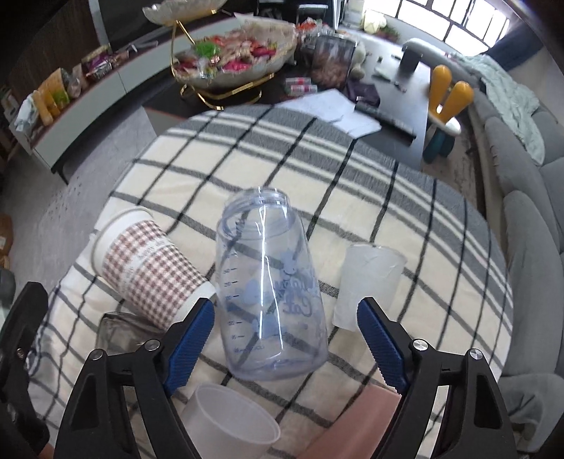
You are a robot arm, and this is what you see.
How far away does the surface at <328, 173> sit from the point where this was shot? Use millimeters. Roughly 227 mm from the viewpoint.
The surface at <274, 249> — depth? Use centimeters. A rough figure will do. I'd estimate 13 cm.
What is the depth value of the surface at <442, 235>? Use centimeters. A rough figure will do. The camera is 21 cm from the surface at <442, 235>.
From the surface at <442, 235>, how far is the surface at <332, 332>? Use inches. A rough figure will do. They're about 7 in apart.
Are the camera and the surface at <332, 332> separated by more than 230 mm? No.
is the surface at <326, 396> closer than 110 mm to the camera No.
